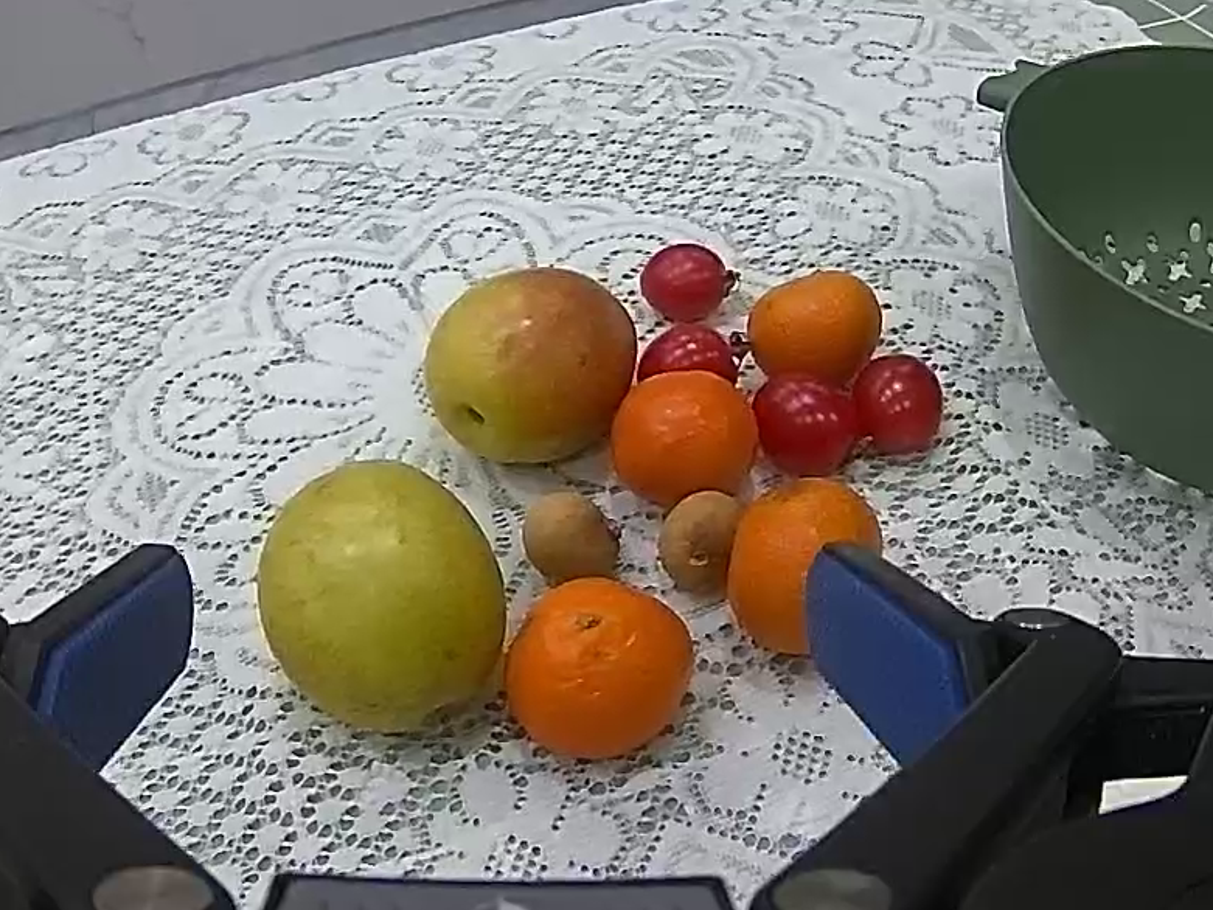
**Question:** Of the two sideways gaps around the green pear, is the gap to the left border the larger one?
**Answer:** No.

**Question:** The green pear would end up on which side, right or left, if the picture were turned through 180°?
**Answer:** Right.

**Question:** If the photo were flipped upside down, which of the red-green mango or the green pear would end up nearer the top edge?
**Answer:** The green pear.

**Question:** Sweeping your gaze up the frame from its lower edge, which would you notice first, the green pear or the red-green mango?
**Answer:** The green pear.

